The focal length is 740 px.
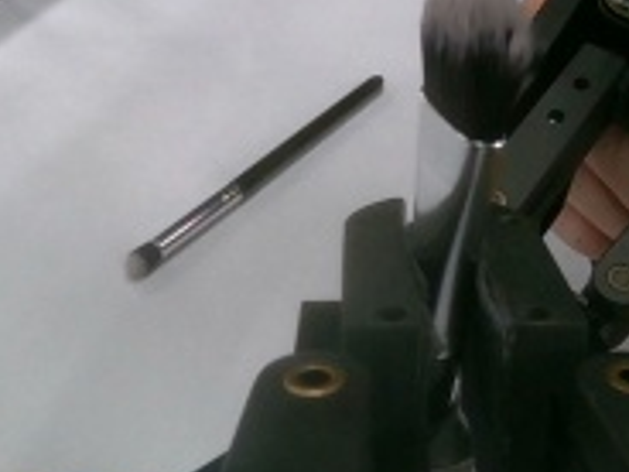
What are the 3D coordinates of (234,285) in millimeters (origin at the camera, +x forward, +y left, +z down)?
(261, 27, 17)

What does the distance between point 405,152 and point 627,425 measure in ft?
0.869

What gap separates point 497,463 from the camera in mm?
77

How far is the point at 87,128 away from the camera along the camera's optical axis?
0.291 m

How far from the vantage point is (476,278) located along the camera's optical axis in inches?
3.39

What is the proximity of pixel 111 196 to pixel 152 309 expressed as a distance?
50mm

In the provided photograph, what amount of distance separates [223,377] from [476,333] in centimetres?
16.4

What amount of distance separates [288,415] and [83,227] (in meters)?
0.211

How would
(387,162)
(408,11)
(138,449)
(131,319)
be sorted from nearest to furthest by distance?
(138,449)
(131,319)
(387,162)
(408,11)

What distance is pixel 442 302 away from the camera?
88mm

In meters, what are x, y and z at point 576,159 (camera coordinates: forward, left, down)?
(0.162, -0.059, -0.017)

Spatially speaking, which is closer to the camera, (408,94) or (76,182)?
(76,182)

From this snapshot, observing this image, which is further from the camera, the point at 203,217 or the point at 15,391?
the point at 203,217

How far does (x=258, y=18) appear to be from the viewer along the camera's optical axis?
1.176 feet

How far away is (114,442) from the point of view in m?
0.218

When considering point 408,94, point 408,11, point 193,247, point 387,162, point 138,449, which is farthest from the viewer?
point 408,11

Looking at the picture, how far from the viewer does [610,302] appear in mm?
129

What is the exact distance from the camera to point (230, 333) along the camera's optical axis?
24.9cm

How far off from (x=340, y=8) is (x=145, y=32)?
10.3cm

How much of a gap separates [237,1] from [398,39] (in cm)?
8.2

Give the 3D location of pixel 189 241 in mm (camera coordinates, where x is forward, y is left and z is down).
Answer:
(267, 44, 2)

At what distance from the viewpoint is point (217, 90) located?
1.051ft

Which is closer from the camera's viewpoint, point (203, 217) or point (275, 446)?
point (275, 446)
